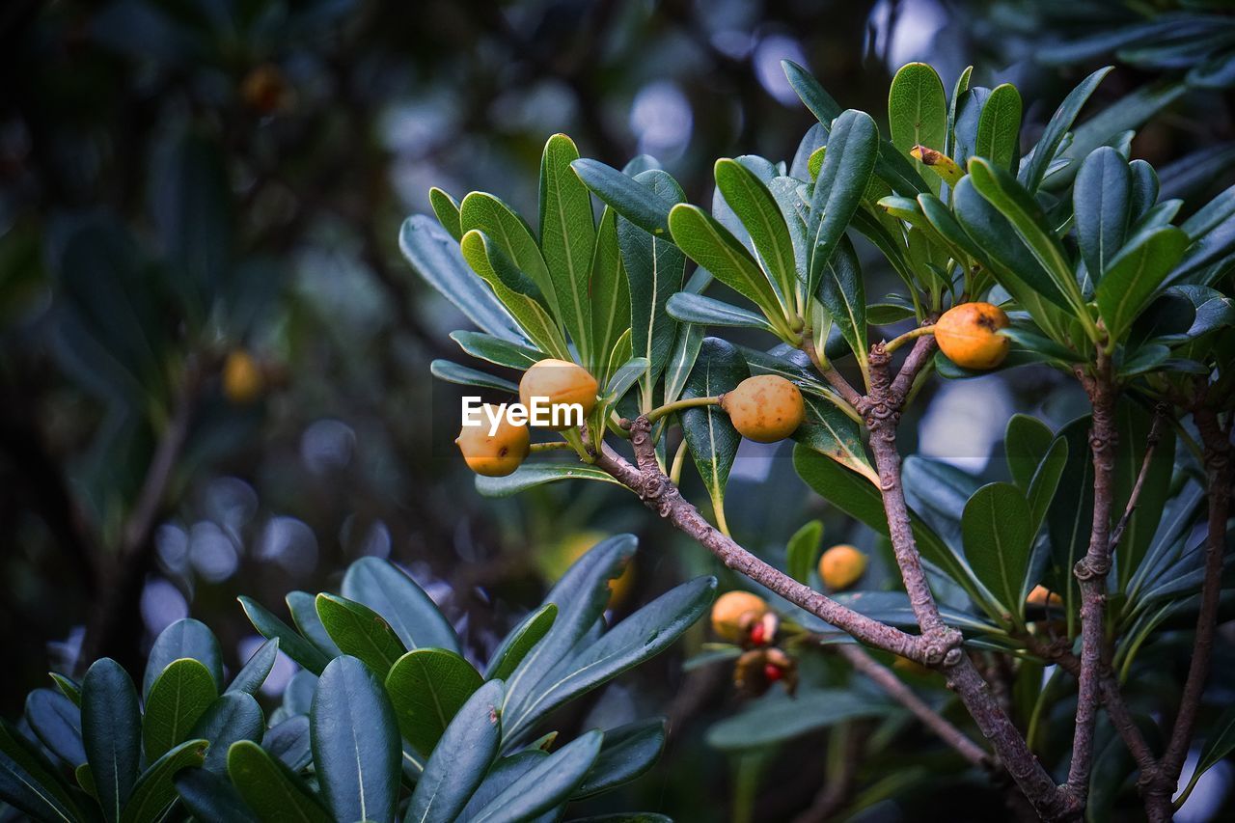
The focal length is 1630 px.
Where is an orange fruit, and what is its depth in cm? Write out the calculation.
Pixel: (764, 408)
Endpoints: (720, 404), (806, 412)
Size in the image = √((806 − 720)² + (412 − 404)²) = 86 px
Real size ≈ 1.3 cm
Distance = focal length × real size ÷ size in the image = 1630 × 1.3 ÷ 86 = 24.6 cm
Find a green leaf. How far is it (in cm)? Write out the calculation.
Pixel: (567, 238)
Endpoints: (555, 135), (585, 360)
Size in the image = √((585 − 555)² + (360 − 135)²) = 227 px
Real size ≈ 3.7 cm
Distance = focal length × real size ÷ size in the image = 1630 × 3.7 ÷ 227 = 26.6 cm
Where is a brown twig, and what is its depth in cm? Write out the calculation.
Pixel: (913, 703)
Endpoints: (840, 643), (989, 766)
Size in the image = √((989 − 840)² + (766 − 643)²) = 193 px
Real size ≈ 3.9 cm
Distance = focal length × real size ÷ size in the image = 1630 × 3.9 ÷ 193 = 32.9 cm
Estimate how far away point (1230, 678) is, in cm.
36.2
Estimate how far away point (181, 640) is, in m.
0.275
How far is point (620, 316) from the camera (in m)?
0.269
